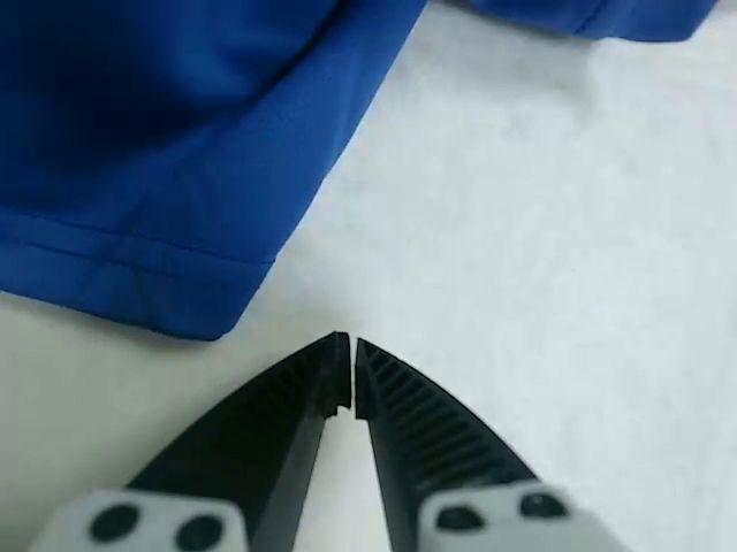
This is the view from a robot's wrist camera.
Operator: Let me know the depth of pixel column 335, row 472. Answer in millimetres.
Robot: about 128 mm
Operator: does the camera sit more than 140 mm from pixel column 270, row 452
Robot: no
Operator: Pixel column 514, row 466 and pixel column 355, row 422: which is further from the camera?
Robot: pixel column 355, row 422
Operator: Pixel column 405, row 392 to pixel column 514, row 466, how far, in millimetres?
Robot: about 27 mm
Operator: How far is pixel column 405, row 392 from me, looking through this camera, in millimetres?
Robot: about 106 mm
